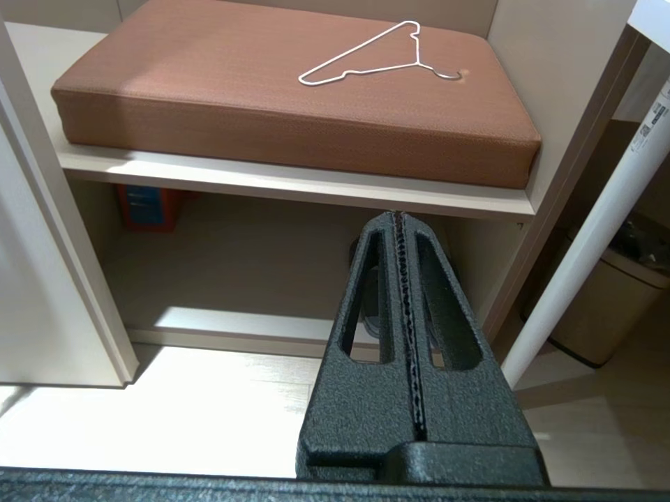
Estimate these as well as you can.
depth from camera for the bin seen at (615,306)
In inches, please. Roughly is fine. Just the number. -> 32
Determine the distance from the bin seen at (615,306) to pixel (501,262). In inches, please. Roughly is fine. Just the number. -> 11
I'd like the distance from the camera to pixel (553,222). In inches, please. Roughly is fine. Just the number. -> 25
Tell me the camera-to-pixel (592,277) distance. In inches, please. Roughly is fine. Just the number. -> 33
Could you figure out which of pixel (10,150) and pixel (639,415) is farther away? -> pixel (639,415)
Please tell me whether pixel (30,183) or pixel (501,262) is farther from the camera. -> pixel (501,262)
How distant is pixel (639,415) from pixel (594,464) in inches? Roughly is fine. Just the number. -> 7
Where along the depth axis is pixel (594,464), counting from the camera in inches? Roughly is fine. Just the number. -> 31
